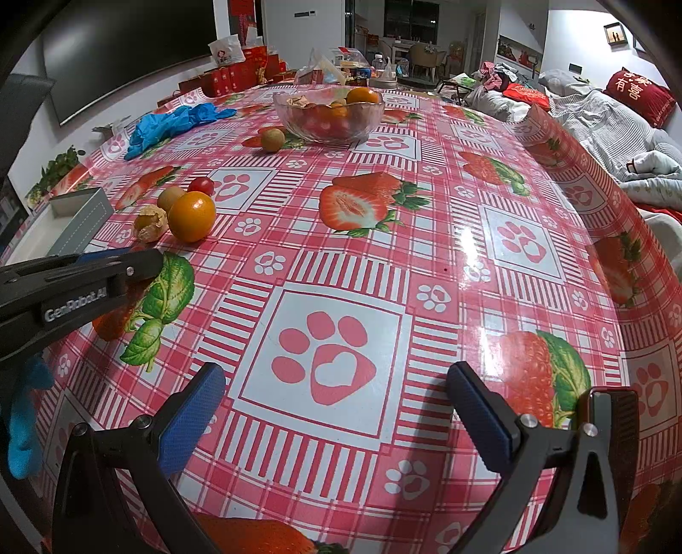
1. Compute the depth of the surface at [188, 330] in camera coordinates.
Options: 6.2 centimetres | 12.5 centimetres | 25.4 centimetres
12.5 centimetres
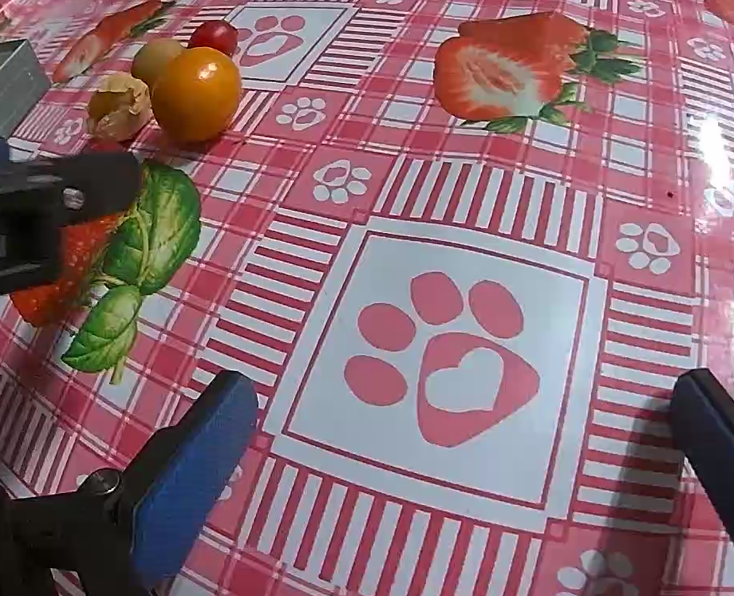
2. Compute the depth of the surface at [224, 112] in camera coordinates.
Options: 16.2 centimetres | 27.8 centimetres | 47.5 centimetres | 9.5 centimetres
16.2 centimetres
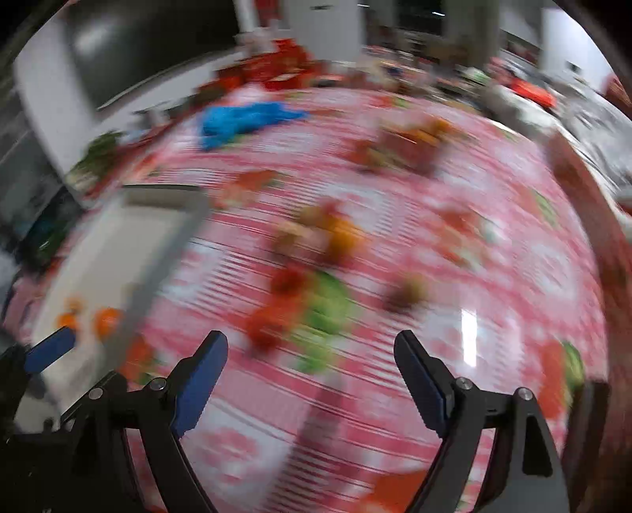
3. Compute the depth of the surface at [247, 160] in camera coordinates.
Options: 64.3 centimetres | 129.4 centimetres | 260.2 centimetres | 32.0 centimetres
32.0 centimetres
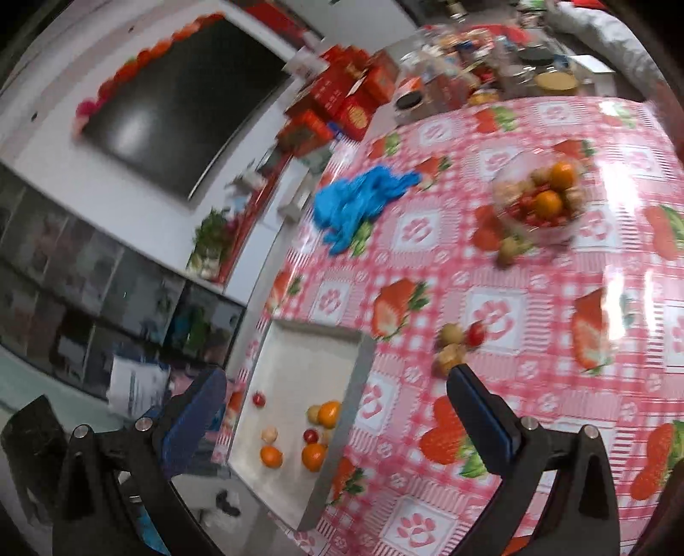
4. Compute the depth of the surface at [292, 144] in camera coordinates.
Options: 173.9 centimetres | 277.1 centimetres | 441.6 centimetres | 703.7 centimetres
173.9 centimetres
